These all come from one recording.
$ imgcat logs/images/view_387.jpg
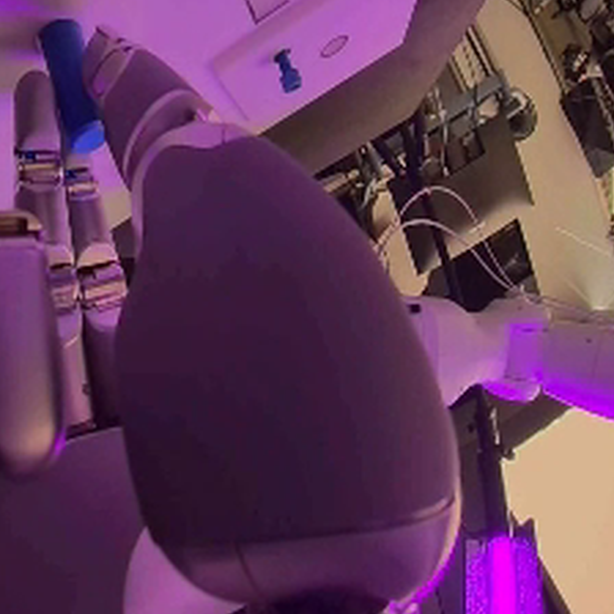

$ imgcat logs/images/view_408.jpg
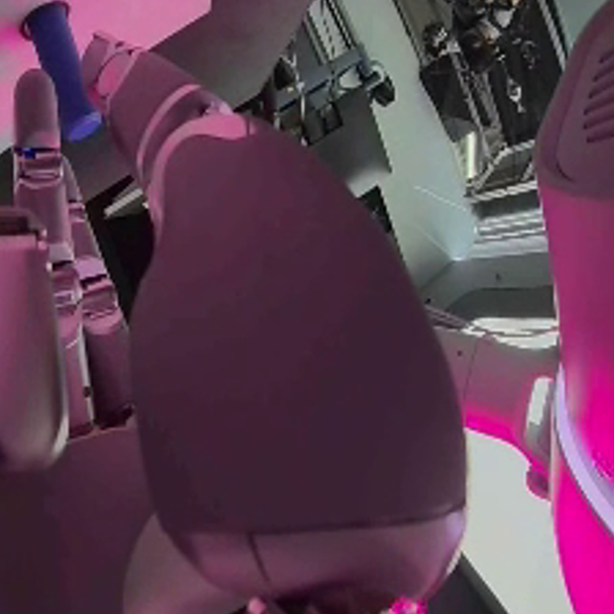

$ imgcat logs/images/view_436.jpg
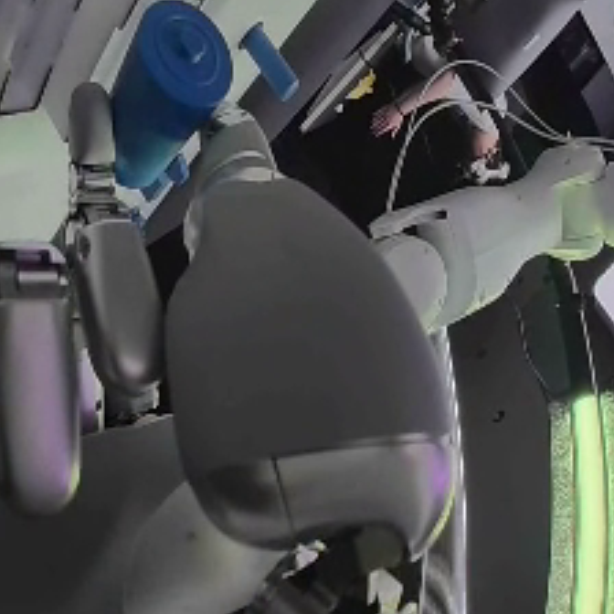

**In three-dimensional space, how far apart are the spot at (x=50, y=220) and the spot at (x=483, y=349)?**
322.0 cm

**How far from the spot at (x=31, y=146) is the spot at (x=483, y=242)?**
43.6 cm

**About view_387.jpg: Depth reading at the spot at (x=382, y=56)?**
33.3 cm

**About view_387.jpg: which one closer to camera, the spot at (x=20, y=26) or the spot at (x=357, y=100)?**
The spot at (x=20, y=26)

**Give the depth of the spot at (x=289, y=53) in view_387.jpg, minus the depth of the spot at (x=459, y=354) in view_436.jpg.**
-294.5 cm

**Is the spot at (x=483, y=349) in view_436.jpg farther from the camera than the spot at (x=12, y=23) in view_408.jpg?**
Yes

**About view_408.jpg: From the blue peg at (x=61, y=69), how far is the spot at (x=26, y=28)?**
2.4 cm

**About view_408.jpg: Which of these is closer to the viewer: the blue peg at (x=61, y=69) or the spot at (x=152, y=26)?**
The blue peg at (x=61, y=69)

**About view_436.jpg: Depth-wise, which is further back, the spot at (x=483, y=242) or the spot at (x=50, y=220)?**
The spot at (x=483, y=242)

